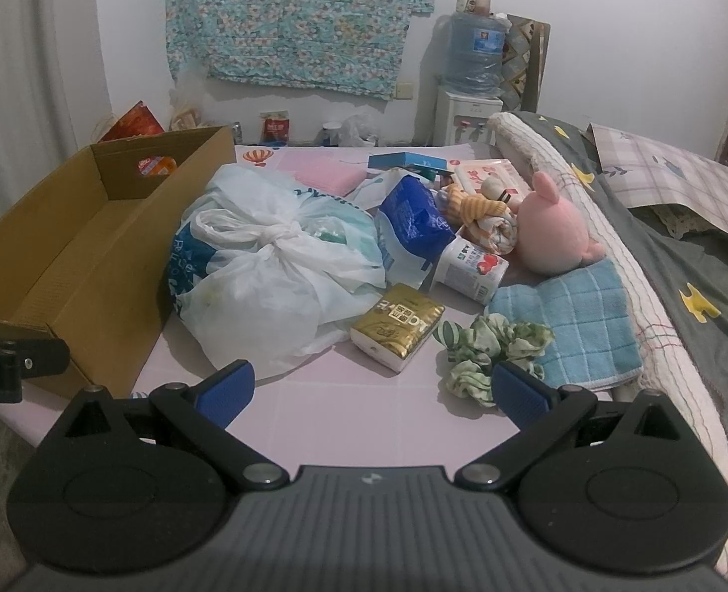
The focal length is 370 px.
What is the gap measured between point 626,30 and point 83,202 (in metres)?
2.323

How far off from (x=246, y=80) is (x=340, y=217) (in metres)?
1.682

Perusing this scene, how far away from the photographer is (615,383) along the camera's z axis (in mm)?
286

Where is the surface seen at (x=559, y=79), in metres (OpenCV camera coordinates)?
(0.987, -1.079, 1.448)

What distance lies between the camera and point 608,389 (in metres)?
0.293

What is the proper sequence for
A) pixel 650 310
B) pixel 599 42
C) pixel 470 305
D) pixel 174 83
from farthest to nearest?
pixel 174 83
pixel 599 42
pixel 470 305
pixel 650 310

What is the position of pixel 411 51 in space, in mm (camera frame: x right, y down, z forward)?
(232, -1199, 1536)

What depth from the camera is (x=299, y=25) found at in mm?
1429

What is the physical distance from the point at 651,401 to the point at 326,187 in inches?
20.76

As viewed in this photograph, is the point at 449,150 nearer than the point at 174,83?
Yes

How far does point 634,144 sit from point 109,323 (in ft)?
2.749

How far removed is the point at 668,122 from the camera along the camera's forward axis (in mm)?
1468

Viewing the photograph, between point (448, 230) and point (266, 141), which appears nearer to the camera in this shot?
point (448, 230)

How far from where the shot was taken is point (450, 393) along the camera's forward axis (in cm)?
33.7

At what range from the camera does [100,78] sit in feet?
3.436

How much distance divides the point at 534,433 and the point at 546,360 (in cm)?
27.1

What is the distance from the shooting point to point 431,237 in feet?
1.260

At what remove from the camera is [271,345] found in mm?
333

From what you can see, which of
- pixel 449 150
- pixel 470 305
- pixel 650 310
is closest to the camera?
pixel 650 310

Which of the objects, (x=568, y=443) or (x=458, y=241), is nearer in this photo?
(x=568, y=443)

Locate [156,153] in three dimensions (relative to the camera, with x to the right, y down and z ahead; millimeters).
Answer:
(-321, -215, 478)

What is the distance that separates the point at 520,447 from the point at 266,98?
79.84 inches

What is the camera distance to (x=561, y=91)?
4.882 feet
